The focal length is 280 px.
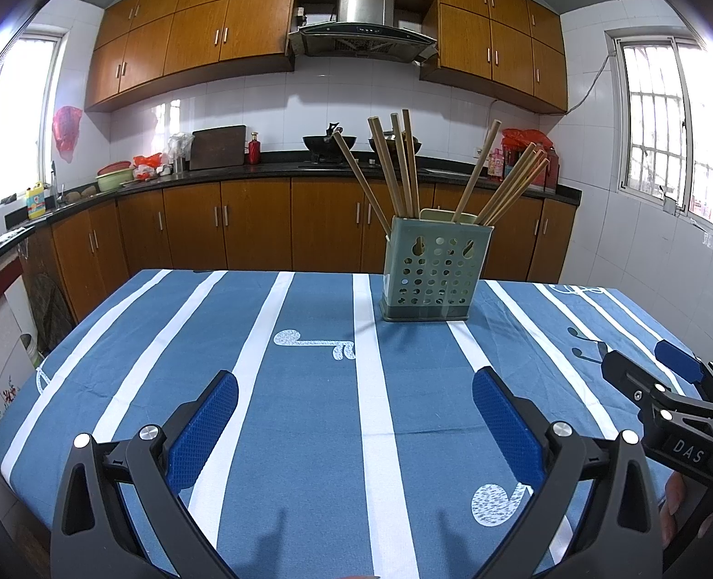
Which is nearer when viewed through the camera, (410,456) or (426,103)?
(410,456)

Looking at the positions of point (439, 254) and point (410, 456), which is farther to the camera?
point (439, 254)

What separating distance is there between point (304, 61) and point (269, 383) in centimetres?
205.1

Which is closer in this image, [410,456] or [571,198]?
[410,456]

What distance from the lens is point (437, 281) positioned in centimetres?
35.6

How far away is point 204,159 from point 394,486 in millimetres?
2078

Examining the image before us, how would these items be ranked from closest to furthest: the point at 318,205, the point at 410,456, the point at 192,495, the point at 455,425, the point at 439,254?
the point at 192,495, the point at 410,456, the point at 455,425, the point at 439,254, the point at 318,205

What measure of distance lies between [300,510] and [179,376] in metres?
0.189

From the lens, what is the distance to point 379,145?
25.2cm

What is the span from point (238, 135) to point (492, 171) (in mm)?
1844

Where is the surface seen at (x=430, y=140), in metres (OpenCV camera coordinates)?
(0.532, -1.067, 1.780)

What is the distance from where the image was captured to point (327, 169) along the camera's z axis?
1.326 m

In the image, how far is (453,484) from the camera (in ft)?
0.556

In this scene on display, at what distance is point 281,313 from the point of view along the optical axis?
38.0 cm

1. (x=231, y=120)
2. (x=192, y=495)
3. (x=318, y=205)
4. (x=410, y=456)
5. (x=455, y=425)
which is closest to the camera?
(x=192, y=495)

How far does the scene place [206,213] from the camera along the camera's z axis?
4.327 ft

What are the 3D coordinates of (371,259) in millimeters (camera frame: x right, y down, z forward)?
(83, -164, 1551)

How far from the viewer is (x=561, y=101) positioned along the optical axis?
4.331ft

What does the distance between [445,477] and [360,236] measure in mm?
1375

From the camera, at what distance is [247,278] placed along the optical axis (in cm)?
46.3

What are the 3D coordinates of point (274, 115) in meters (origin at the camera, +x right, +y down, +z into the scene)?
(-0.559, -1.182, 1.600)

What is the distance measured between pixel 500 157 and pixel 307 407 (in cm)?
220.2

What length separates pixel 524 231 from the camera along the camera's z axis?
5.095 feet
